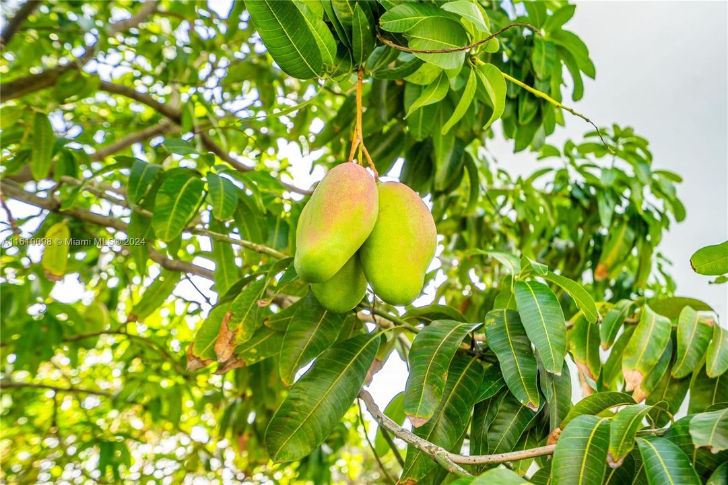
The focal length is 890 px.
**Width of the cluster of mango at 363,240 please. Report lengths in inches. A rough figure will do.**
5

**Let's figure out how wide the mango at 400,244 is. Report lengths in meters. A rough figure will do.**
0.07

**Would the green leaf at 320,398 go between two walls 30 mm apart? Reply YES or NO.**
NO.

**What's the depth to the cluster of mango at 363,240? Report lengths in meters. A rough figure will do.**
0.84

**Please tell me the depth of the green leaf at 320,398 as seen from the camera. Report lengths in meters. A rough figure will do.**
0.93

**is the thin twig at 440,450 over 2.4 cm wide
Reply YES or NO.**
NO.

